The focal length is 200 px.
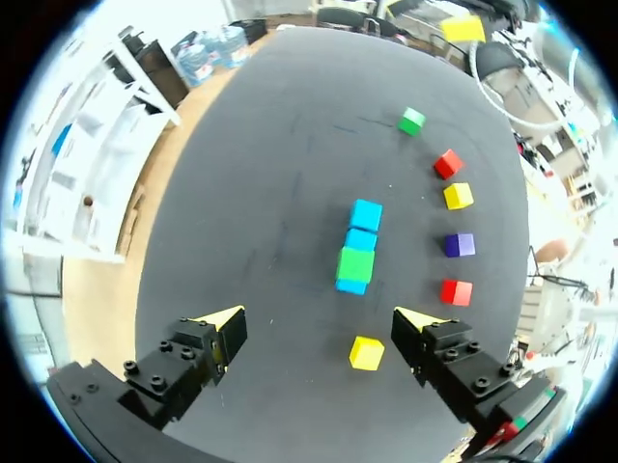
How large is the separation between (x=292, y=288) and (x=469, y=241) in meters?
0.239

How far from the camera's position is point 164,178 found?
1043 mm

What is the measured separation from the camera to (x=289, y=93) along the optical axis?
286 mm

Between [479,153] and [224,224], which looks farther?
[479,153]

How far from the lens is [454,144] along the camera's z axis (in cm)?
27.4

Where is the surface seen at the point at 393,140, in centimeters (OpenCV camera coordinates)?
(11.4, -14.6, 27.0)

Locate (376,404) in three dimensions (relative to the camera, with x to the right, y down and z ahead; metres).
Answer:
(0.083, 0.242, 0.207)

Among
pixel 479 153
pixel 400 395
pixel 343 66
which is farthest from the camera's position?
pixel 343 66

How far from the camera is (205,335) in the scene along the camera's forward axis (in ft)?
0.213

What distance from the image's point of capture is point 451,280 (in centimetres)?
23.7

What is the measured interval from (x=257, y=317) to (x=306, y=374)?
0.099 meters

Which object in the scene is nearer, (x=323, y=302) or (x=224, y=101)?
(x=323, y=302)

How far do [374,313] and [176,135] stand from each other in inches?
64.70

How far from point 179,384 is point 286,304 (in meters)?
0.198

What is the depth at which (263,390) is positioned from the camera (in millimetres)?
212

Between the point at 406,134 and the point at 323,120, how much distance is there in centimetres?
13.3

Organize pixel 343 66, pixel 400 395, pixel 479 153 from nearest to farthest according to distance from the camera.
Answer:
pixel 400 395, pixel 479 153, pixel 343 66

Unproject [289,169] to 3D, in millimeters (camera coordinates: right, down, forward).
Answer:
(-39, -89, 261)

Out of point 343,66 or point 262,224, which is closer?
point 262,224

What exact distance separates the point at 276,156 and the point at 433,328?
26.8 centimetres

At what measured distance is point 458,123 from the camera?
284mm

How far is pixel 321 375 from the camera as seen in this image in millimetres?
218

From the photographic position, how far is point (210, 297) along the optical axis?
23.3 cm
